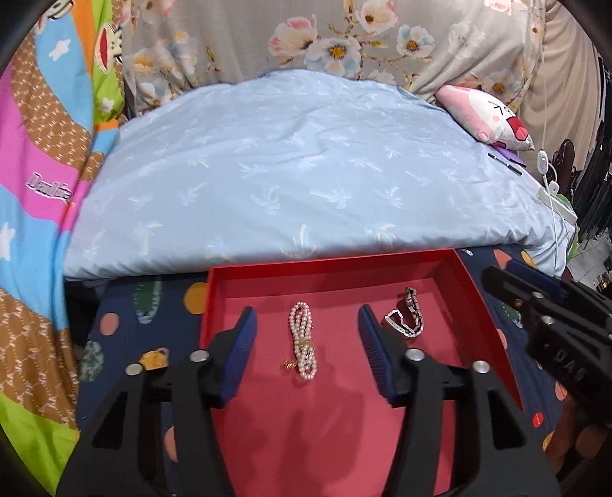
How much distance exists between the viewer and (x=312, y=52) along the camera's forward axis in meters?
0.651

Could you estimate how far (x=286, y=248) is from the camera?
0.223 meters

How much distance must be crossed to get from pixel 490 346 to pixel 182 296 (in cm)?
30.9

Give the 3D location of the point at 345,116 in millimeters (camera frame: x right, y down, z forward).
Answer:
(99, -334, 522)

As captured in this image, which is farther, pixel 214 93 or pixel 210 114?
pixel 214 93

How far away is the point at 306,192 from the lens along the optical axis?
0.284m

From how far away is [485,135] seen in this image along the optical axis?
56.3 centimetres

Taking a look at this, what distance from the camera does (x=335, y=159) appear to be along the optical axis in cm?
34.7

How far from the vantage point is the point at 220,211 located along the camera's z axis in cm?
25.4

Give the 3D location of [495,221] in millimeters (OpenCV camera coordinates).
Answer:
(295, -41, 278)

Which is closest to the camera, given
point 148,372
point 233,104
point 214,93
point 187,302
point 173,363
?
point 148,372

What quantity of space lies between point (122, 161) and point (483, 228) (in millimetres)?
646

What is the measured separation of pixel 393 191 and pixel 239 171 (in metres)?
0.216

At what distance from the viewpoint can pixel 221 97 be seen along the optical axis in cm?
61.4

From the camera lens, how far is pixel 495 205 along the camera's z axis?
1.026ft

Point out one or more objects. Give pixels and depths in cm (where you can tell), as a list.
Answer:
- red tray (329, 268): 20.5 cm
- pearl necklace (303, 340)
